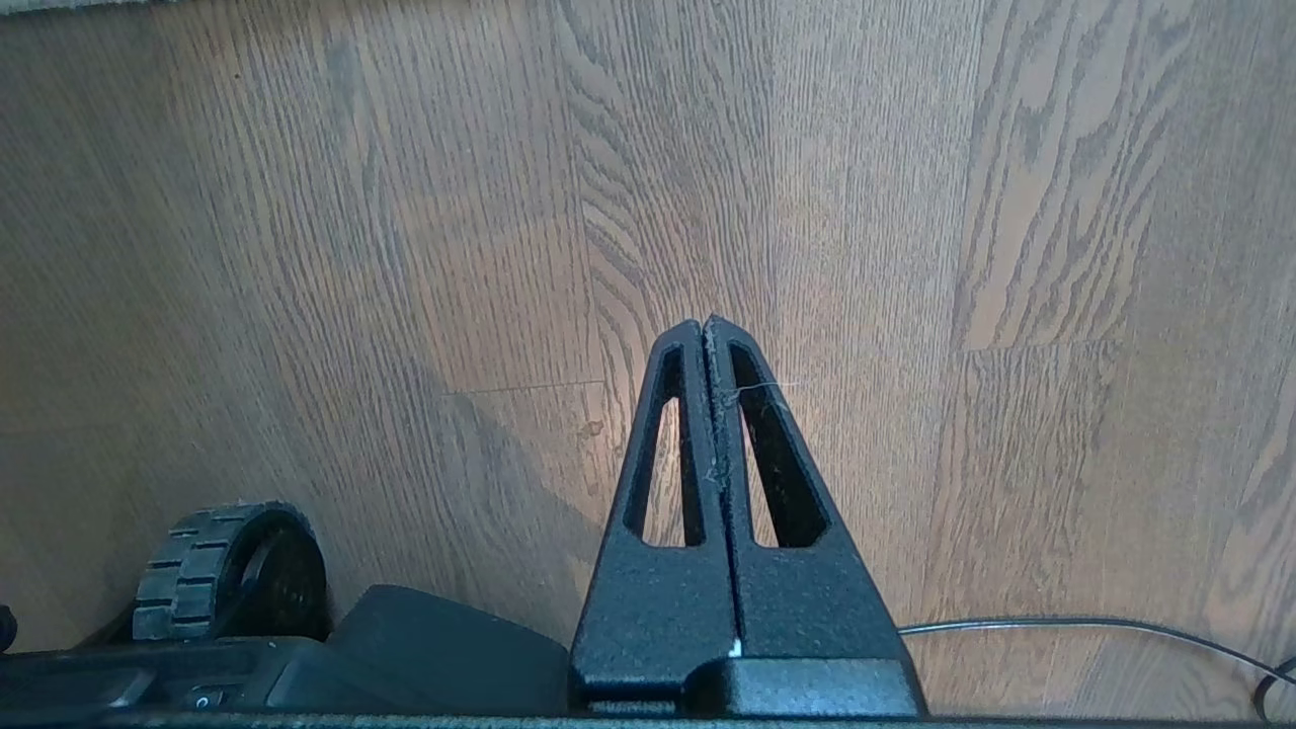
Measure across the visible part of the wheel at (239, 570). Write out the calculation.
True size ≈ 12.4 cm
Opposite edges: (145, 572), (324, 570)
Size in the image = √((324 - 145)² + (572 - 570)²) = 179 px
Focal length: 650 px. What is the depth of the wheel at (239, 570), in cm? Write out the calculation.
Distance from the camera = focal length · true size / size in the image = 650 · 12.4 / 179 = 45.0 cm
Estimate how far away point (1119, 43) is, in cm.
38.2
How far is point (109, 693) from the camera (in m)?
0.328
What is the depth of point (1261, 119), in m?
0.400
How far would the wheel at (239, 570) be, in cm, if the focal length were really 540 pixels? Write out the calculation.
Distance from the camera = focal length · true size / size in the image = 540 · 12.4 / 179 = 37.4 cm
